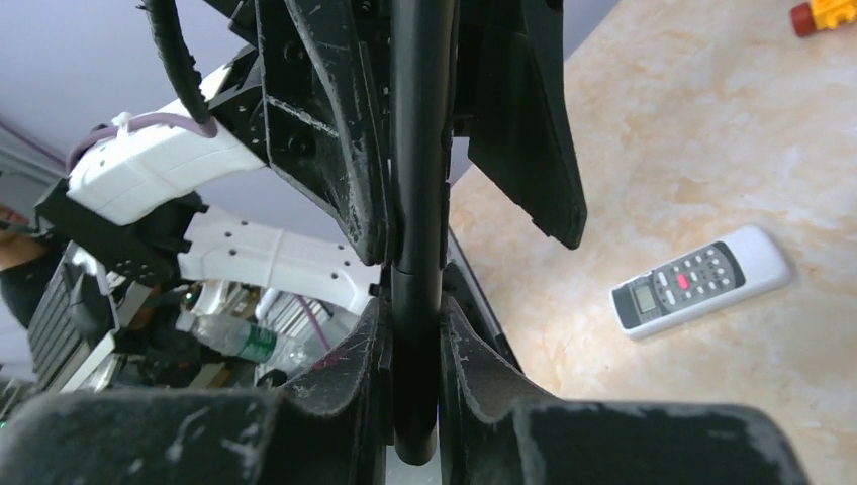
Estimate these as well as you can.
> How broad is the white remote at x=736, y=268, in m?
about 0.052 m
